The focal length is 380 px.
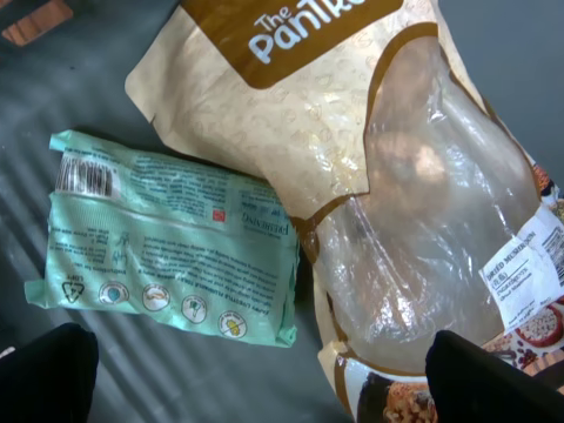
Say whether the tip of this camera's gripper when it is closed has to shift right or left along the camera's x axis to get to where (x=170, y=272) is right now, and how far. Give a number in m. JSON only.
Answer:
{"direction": "left", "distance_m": 0.041}

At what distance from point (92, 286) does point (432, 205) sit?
0.15m

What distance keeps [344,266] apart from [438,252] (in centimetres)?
4.3

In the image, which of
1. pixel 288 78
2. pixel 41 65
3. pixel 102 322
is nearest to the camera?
pixel 288 78

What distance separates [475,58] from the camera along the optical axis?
18.9 centimetres

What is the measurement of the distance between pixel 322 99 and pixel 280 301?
0.08m

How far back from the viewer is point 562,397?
66mm

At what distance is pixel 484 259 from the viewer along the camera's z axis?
16.0cm

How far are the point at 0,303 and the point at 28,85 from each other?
0.325ft

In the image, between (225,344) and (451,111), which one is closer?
(451,111)

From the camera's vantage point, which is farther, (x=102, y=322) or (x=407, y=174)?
(x=102, y=322)

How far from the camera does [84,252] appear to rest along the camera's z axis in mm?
157

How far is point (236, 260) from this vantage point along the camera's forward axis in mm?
158

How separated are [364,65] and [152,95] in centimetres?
8.8

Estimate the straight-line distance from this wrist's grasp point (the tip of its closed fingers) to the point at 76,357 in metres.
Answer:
0.04

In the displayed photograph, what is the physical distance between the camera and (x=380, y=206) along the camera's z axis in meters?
0.15

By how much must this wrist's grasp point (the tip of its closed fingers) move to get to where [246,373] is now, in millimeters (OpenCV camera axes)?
(-12, 50, 101)

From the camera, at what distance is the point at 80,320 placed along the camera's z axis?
0.601 feet

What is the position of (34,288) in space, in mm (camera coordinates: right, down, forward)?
(-112, 35, 165)

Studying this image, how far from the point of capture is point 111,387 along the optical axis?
189 millimetres

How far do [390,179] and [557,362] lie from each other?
11.3 cm

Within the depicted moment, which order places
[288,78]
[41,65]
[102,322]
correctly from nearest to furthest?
1. [288,78]
2. [41,65]
3. [102,322]

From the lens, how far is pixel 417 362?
16.1 cm

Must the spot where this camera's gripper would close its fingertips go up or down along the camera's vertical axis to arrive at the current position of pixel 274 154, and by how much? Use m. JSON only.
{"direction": "up", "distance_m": 0.054}

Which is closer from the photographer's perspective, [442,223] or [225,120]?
[225,120]

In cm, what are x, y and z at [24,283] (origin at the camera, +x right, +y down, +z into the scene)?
(-12.3, 3.5, 17.4)

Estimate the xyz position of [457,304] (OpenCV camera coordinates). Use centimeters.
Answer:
(7.1, 3.8, 15.9)
